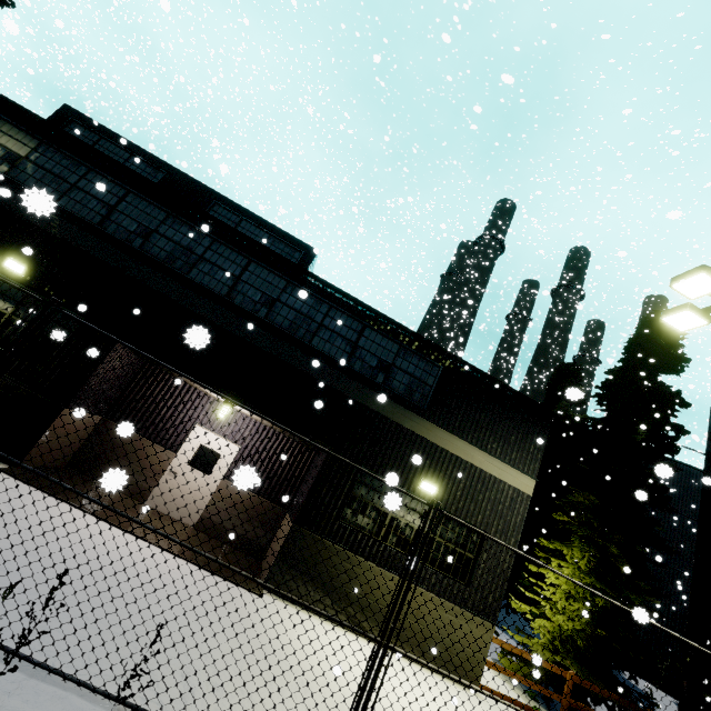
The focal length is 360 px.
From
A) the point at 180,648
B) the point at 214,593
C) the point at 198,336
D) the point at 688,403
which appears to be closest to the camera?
the point at 198,336

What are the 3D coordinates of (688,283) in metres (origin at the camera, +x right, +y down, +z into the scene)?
(7.28, -1.57, 7.78)

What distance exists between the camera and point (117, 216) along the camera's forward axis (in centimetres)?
991

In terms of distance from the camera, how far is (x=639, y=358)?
19922 millimetres

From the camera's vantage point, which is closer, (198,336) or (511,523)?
(198,336)

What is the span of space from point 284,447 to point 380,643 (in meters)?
7.53

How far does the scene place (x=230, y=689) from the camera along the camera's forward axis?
4.47m

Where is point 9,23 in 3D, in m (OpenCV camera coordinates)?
(-4.67, -4.48, 4.80)

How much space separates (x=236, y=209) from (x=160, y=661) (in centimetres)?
1370

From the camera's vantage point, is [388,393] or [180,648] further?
[388,393]

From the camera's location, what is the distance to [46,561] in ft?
16.9

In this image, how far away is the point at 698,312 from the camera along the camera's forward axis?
27.4 ft

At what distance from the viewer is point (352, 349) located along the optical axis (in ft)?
34.5

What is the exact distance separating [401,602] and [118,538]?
6.05m

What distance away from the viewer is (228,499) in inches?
409

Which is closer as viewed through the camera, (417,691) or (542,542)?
(417,691)

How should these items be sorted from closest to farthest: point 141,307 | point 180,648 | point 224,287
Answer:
point 180,648 → point 141,307 → point 224,287

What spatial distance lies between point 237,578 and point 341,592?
252 cm

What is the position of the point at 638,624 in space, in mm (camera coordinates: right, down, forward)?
(8835, 8419, 11109)

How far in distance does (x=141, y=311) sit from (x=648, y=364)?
23457 millimetres

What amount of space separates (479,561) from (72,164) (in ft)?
51.6

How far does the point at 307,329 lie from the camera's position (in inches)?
408

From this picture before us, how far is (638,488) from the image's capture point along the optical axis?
1327 cm
